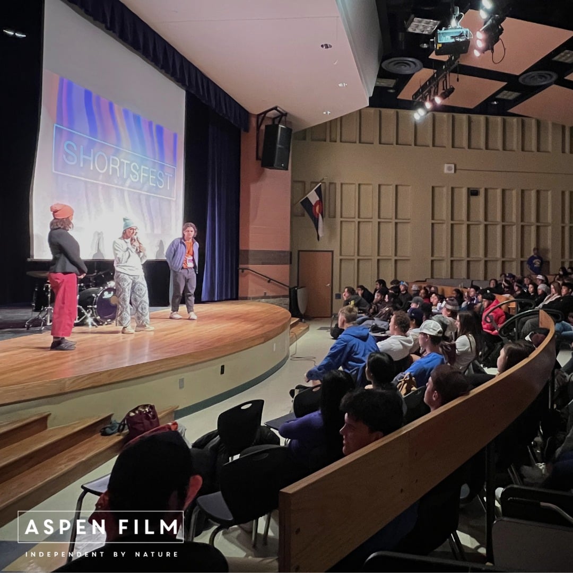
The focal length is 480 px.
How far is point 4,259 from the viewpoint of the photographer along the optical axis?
4656 mm

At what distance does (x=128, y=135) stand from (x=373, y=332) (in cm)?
405

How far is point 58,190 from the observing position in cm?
489

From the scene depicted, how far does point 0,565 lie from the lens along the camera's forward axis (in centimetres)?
200

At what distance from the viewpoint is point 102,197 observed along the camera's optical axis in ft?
18.2

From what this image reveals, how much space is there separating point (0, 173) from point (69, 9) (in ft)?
6.33

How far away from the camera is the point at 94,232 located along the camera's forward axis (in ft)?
18.1

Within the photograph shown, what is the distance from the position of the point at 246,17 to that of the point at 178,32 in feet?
3.36

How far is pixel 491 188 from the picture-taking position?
41.0 ft

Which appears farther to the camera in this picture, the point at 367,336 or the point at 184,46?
the point at 184,46

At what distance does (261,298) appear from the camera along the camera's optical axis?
10.3m

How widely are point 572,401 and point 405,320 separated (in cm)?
128

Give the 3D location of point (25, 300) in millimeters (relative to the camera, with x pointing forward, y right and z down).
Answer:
(5109, -2774, 144)

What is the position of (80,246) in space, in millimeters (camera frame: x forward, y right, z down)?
(5336, -2279, -444)

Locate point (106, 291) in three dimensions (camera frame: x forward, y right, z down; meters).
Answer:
(5.59, -2.08, 0.05)

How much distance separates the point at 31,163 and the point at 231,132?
5562 mm

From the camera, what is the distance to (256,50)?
681cm

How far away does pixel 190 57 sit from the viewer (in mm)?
7117

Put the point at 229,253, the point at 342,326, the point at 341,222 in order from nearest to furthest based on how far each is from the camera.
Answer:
1. the point at 342,326
2. the point at 229,253
3. the point at 341,222

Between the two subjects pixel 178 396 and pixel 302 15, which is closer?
pixel 178 396

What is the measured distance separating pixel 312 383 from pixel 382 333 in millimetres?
3016

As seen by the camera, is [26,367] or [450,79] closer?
[26,367]

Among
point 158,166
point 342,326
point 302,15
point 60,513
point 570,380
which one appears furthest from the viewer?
point 158,166
